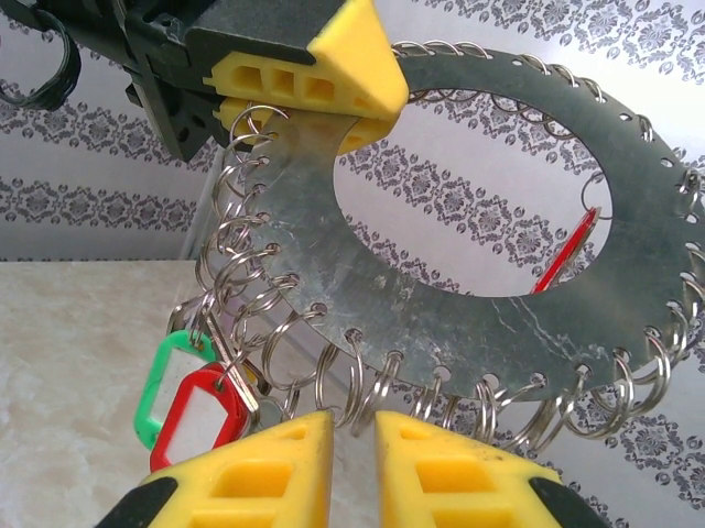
Given point (485, 65) and point (681, 206), return the one farther from the camera. Reply in plain English.

Depth comparison of point (485, 65) and point (681, 206): the farther is point (485, 65).

Of point (509, 23) and point (220, 473), which sits deeper in the scene? Reply in plain English.

Looking at point (509, 23) and point (220, 473), the one further back is point (509, 23).

Need depth of point (375, 243) from the camera. Reply in plain English.

The range from the camera to point (375, 243) is 0.703 meters.

depth check: point (669, 124) vs point (457, 30), which is farther
Reply in plain English.

Comparing point (457, 30) and point (669, 124), the more distant object is point (457, 30).

Work out how far point (681, 206) is from point (220, 473). Reply in plain English.

From point (681, 206) to point (220, 473) it is 0.143 meters.

Point (669, 124) from point (375, 243), distance? Reply in plain English.

The direct distance between point (669, 124) and point (375, 243) works out to 0.408 meters.

Report the point-to-point distance between point (457, 30) and point (485, 65). Reply in plain English.

The straight-line distance between point (457, 30) and point (485, 65) is 0.538 meters.

